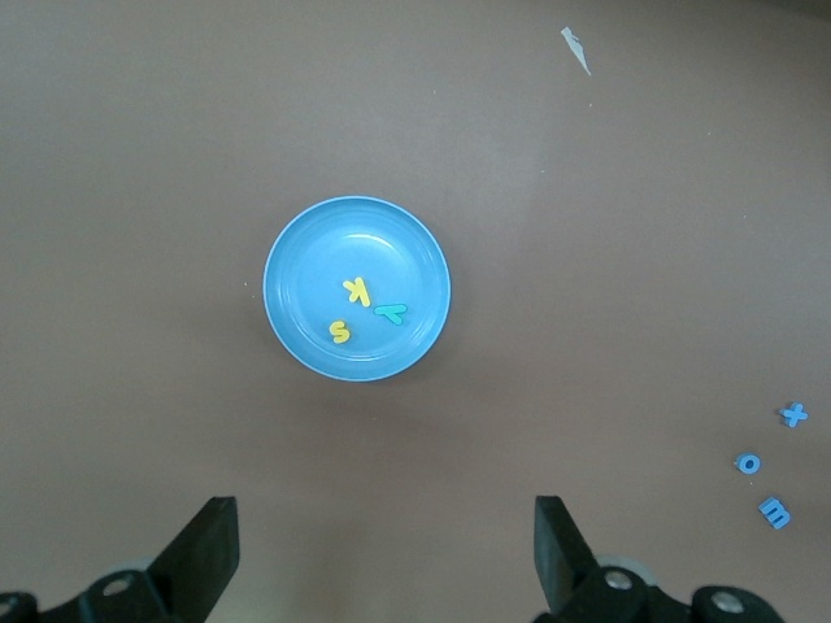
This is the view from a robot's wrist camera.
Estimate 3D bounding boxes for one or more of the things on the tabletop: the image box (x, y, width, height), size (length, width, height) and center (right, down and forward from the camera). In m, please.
blue plate: [264, 196, 187, 186], [0.193, 0.192, 0.021], [-0.062, -0.024, 0.551] m

